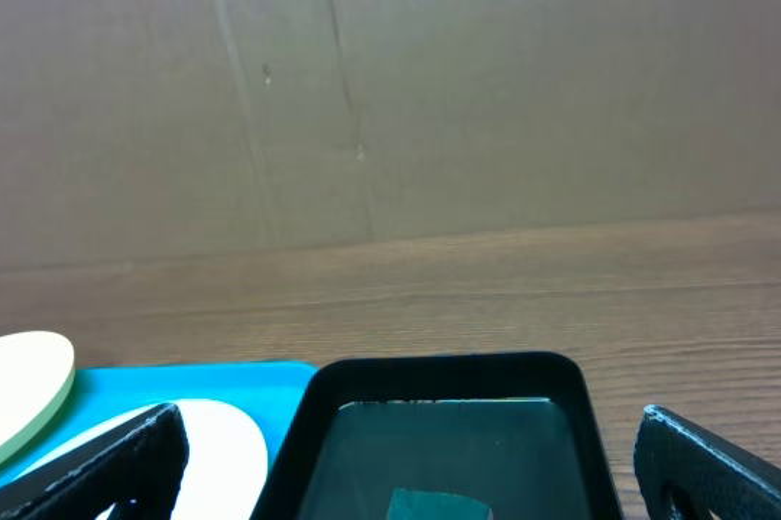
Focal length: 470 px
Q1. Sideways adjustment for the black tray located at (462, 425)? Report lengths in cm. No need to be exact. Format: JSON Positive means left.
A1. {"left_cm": -4}

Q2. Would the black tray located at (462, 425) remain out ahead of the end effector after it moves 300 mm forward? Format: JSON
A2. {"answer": false}

